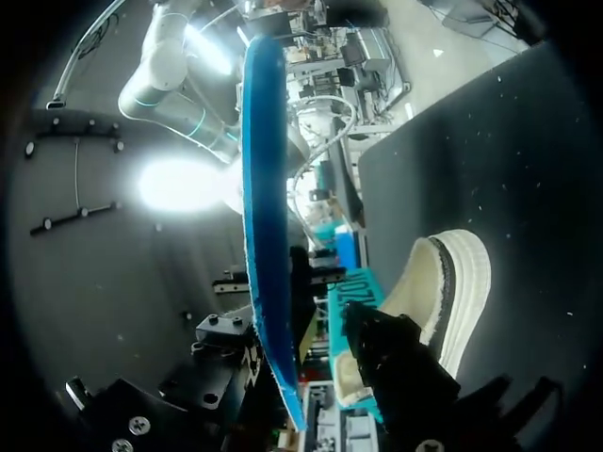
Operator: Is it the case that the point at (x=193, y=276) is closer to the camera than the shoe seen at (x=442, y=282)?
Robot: no
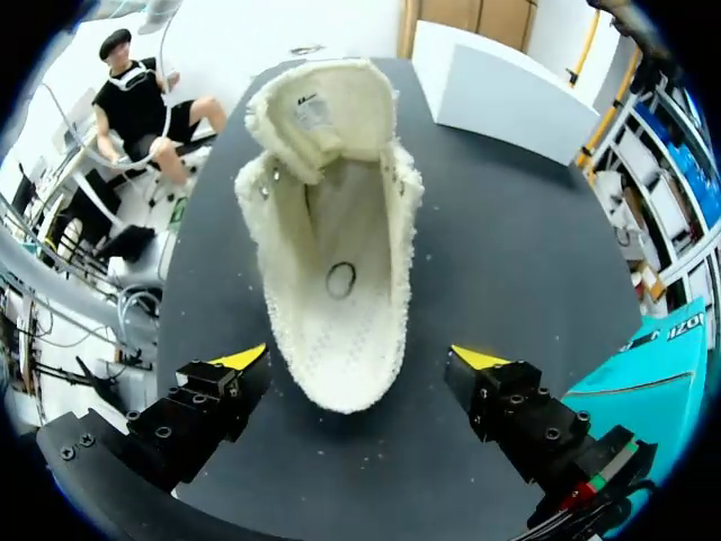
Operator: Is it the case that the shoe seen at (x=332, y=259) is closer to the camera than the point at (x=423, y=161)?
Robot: yes
